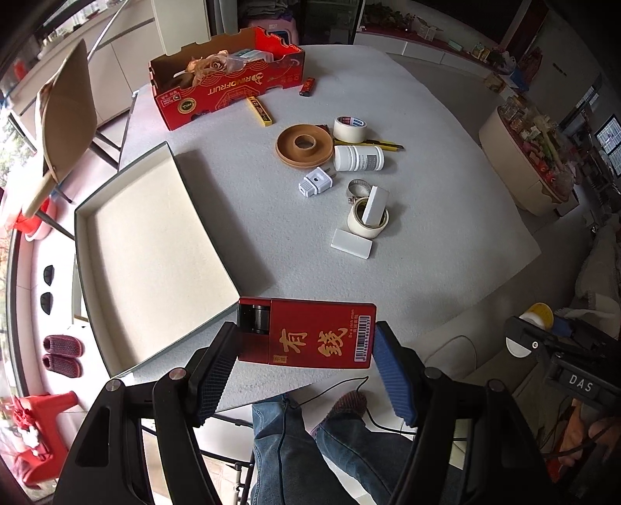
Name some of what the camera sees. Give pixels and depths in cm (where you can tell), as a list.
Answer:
- brown ring-shaped dish (305, 146)
- open shallow tray (155, 249): 27.4 cm
- tabletop (408, 117): 39.4 cm
- flat white block (352, 244): 29.4 cm
- white jar (359, 158): 30.2 cm
- white plug adapter (316, 181): 30.6 cm

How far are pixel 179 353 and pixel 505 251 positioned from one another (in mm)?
537

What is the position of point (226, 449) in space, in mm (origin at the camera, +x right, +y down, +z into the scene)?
(-280, 662, 634)

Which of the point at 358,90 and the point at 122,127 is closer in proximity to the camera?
the point at 358,90

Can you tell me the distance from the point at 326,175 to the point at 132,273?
29.9cm

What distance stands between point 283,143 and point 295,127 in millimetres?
35

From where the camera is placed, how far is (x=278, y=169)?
326 mm

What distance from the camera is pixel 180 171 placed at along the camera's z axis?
317 millimetres

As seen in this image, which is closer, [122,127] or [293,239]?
[293,239]

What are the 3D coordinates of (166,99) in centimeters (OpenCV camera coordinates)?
(-23.4, -28.0, 28.2)

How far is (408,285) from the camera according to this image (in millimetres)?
288

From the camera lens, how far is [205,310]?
0.854 ft

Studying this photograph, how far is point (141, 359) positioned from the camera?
0.767ft

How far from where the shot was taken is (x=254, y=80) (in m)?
0.341

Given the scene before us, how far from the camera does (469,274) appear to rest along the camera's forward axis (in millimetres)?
300

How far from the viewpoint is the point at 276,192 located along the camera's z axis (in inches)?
12.38

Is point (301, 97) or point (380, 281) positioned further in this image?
point (301, 97)

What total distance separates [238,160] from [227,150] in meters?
0.031
